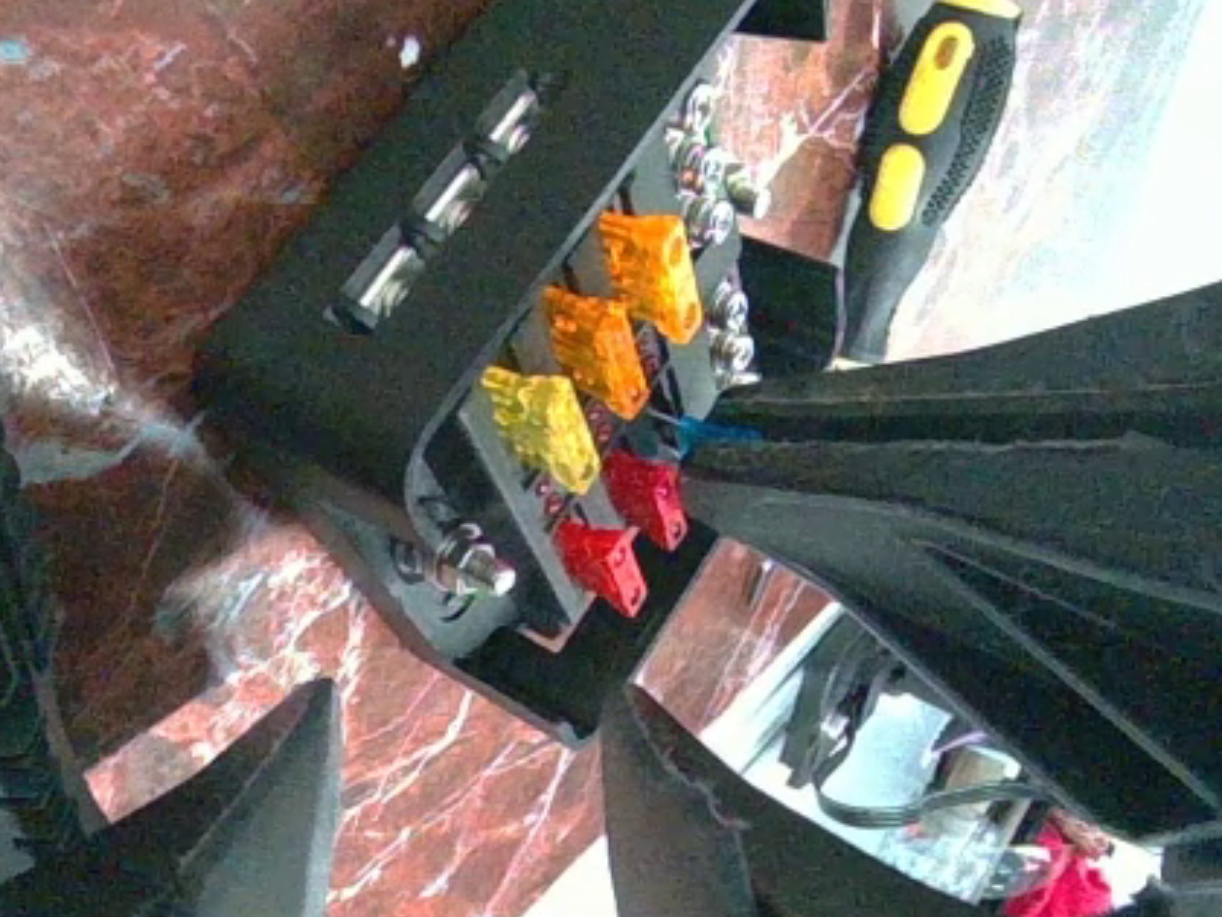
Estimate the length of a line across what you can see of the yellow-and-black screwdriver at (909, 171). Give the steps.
Physical size: about 2.5 cm
Edge pixels: (858, 152), (965, 192)
Apparent size = sqrt((965 - 858)^2 + (192 - 152)^2) = 114 px
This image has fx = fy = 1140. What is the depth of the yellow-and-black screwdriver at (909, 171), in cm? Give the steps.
Distance = focal length * physical size / apparent size = 1140 * 2.5 / 114 = 25.0 cm
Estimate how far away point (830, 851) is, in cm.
9.0
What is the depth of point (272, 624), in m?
0.157
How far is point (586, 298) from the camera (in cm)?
13.6
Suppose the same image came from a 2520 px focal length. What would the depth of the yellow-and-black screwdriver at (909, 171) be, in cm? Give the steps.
Distance = focal length * physical size / apparent size = 2520 * 2.5 / 114 = 55.3 cm
